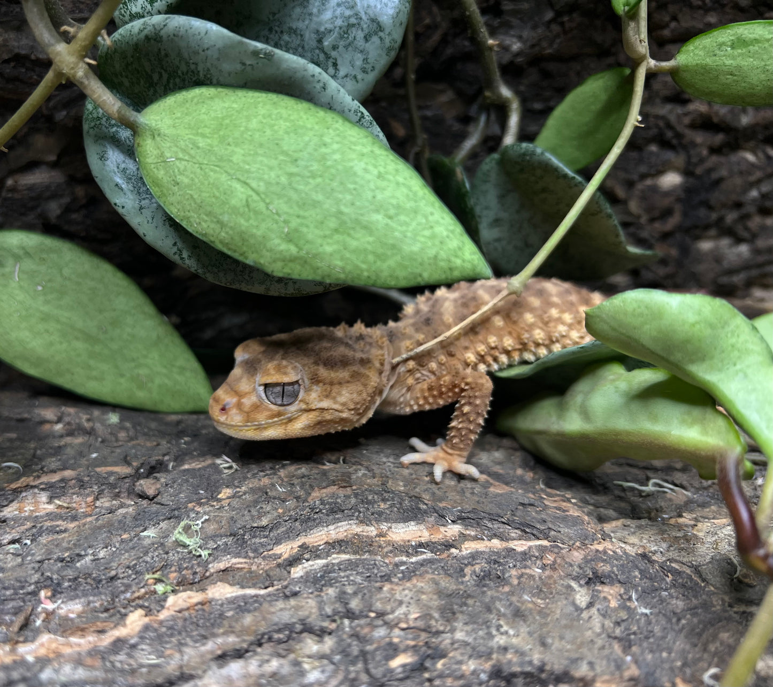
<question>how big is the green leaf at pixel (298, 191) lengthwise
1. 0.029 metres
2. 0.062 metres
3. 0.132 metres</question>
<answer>2</answer>
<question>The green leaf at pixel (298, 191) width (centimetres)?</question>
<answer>2.8 centimetres</answer>
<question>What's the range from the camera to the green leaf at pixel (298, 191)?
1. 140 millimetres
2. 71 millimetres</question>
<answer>1</answer>
